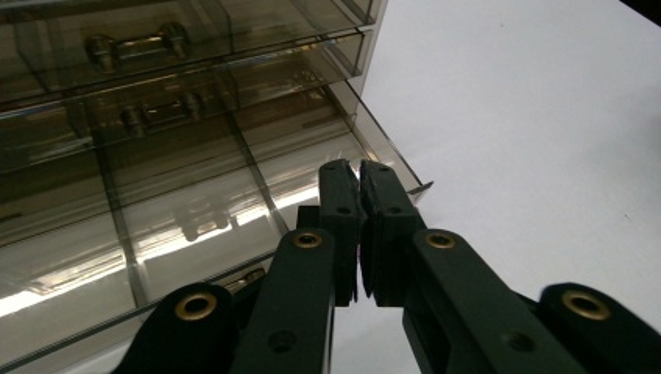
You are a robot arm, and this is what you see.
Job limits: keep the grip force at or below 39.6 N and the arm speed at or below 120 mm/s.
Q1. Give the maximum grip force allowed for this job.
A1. The maximum grip force allowed is 39.6 N.

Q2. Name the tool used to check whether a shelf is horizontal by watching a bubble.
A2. A spirit level

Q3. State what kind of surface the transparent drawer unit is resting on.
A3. The transparent drawer unit is resting on a plain white surface.

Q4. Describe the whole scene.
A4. A black gripper with brass-coloured pivots reaches in from the bottom of the view. Beyond it, a see-through, brownish drawer unit with divided compartments fills the left side. The rest of the background is mostly a plain, pale surface.

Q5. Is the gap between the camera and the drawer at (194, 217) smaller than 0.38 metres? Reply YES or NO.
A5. YES

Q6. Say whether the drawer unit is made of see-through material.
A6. Yes, the drawer unit is see-through.

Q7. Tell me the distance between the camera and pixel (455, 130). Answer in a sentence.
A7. The depth at pixel (455, 130) is 0.241 metres.

